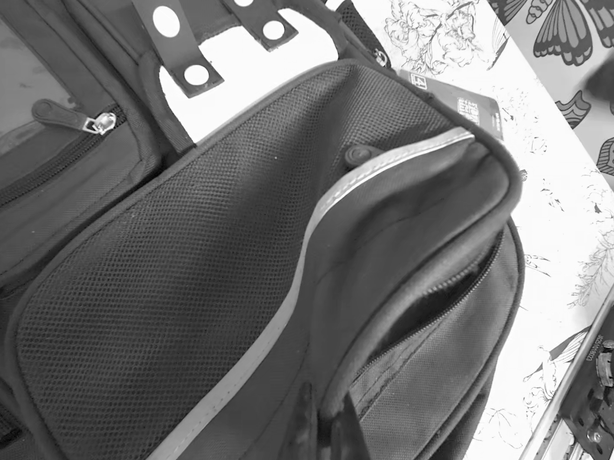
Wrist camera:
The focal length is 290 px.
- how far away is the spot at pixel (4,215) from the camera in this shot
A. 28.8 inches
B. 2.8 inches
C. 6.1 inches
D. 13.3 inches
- C
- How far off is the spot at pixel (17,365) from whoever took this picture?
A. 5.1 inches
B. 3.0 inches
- A
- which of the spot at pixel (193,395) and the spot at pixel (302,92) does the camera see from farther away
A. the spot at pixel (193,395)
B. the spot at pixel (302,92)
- B
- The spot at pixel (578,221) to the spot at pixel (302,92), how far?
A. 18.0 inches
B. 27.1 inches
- A
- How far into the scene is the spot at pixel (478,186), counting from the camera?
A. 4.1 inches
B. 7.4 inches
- A
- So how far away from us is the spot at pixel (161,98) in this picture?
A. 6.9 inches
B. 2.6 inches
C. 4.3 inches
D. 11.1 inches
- A
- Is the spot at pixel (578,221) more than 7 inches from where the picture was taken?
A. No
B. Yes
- B
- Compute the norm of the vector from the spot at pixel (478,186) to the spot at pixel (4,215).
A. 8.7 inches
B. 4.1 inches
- A
